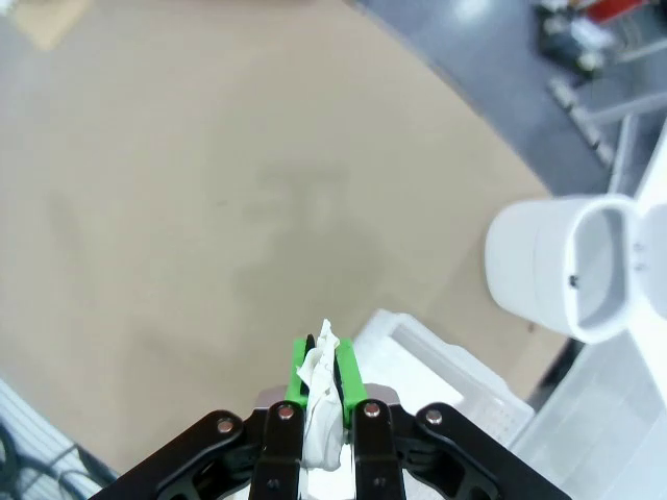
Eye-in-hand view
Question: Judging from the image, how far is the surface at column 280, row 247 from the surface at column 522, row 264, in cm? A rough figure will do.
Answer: 23 cm.

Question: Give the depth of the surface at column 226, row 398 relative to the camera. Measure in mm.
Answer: 375 mm.

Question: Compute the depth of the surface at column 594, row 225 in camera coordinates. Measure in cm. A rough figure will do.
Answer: 34 cm.

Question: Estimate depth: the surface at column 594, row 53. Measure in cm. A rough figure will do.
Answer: 127 cm.

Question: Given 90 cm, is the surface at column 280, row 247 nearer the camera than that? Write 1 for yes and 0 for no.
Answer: 1

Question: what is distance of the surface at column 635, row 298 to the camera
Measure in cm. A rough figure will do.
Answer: 30 cm.

